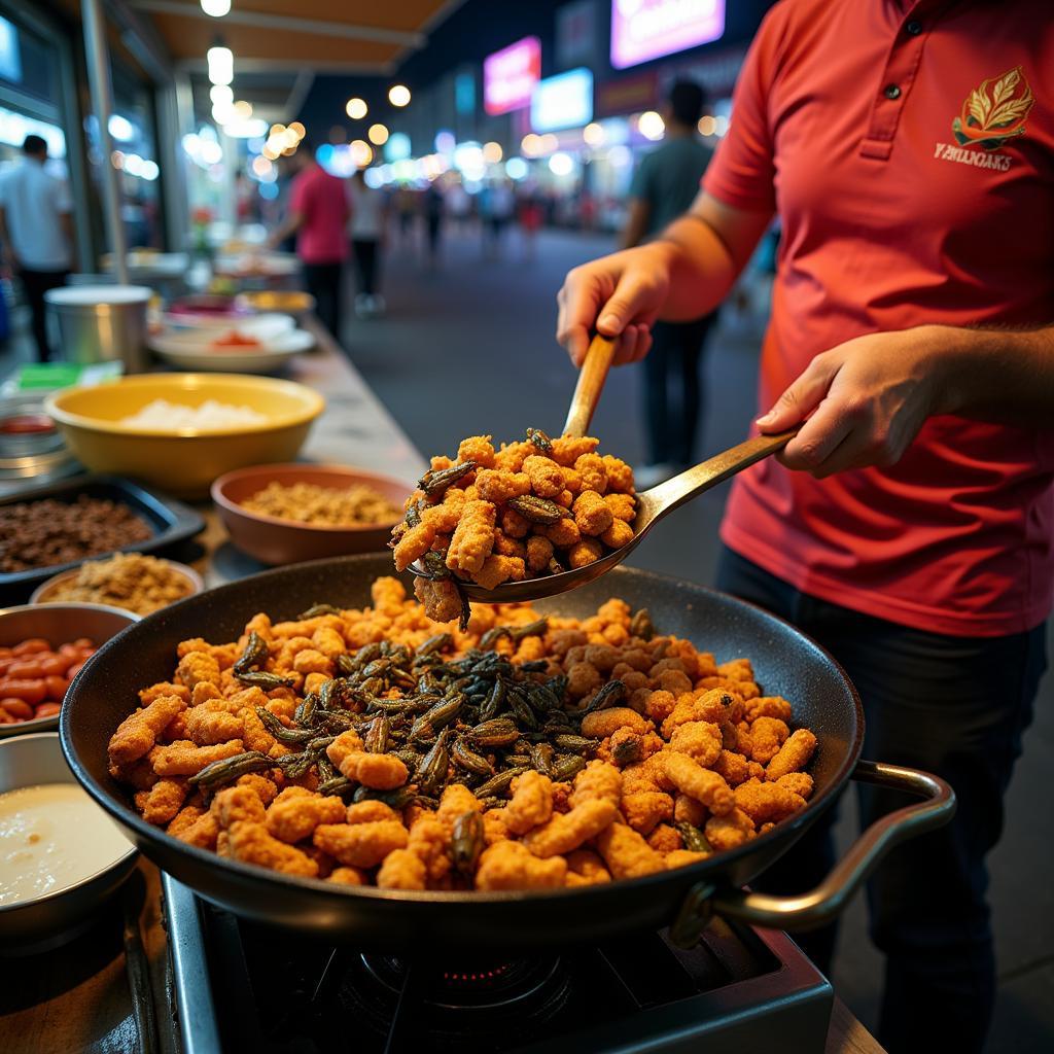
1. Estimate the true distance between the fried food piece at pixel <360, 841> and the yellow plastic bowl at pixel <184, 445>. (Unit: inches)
28.8 in
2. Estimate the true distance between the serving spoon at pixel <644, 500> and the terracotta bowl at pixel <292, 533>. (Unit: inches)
15.6 in
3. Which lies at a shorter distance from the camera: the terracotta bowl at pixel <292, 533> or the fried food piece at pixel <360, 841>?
the fried food piece
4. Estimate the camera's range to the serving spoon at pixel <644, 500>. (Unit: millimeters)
949 mm
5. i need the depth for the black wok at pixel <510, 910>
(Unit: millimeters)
711 mm
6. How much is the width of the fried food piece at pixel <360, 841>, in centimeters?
2.5 cm
